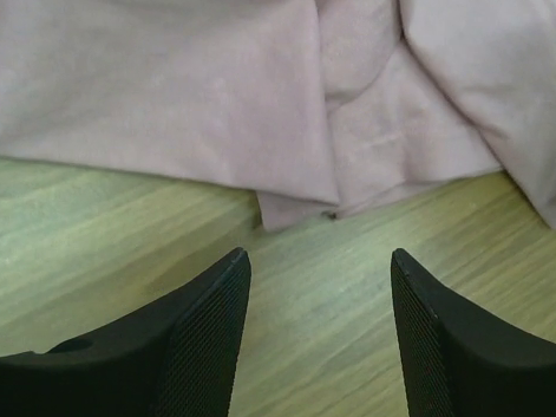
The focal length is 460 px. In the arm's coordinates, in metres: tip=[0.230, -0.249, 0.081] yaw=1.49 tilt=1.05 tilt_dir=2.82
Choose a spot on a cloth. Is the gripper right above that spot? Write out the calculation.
Cloth: pixel (335, 63)
Where the gripper would land: (266, 259)
Offset right in the picture ≈ 0.021 m
Offset up in the picture ≈ 0.084 m
Picture right, in the arm's axes = (cos(yaw), sin(yaw)) = (cos(1.49), sin(1.49)) = (0.081, 0.997)
Picture up, in the arm's axes = (-sin(yaw), cos(yaw)) = (-0.997, 0.081)
Move = offset right × picture right + offset up × picture up = 0.021 × (0.081, 0.997) + 0.084 × (-0.997, 0.081) = (-0.082, 0.028) m
Target = tip + move = (0.230, -0.249) + (-0.082, 0.028) = (0.148, -0.221) m
Distance to move = √((-0.082)² + 0.028²) = 0.087 m
Lined up (within 0.02 m)? 0.087 ≥ 0.02, so no
